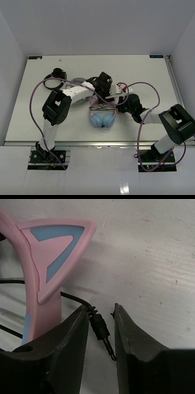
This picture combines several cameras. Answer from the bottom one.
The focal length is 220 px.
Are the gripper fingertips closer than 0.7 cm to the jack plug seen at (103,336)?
No.
